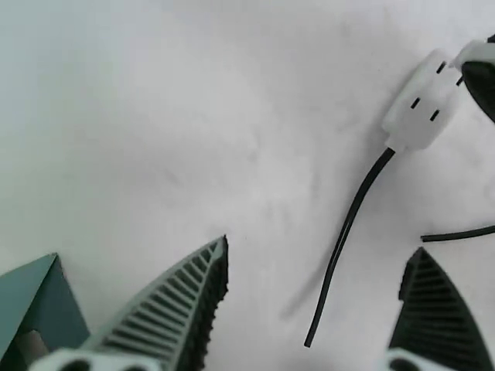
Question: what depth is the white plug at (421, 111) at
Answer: That's 0.192 m.

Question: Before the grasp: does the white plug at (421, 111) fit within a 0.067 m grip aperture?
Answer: Yep

